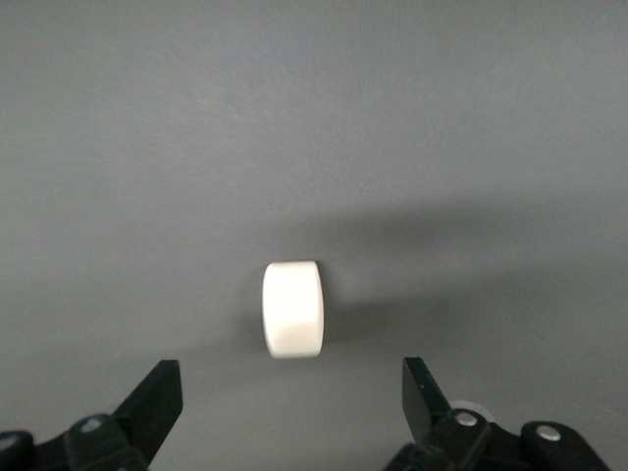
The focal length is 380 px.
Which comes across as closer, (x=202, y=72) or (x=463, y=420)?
(x=463, y=420)

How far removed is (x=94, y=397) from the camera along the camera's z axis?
0.285 metres

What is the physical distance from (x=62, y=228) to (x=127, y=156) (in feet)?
0.227

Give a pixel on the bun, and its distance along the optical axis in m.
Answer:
(293, 308), 0.230 m

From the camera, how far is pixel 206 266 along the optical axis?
266mm

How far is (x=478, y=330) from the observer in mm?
275

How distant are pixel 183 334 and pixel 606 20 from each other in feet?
1.142

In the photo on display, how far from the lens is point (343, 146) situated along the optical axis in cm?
25.1

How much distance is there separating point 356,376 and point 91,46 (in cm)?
28.6

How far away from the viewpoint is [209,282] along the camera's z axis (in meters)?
0.268

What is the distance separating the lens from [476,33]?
23.9 cm

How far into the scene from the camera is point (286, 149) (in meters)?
0.252

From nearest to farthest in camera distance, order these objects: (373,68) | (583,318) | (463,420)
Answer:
(463,420)
(373,68)
(583,318)

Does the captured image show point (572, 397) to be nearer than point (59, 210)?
No

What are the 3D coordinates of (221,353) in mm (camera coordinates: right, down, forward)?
(-70, 84, 278)

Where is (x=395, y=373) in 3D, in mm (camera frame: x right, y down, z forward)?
(58, 99, 281)

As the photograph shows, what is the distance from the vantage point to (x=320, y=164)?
253mm

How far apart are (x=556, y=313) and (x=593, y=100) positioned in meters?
0.147
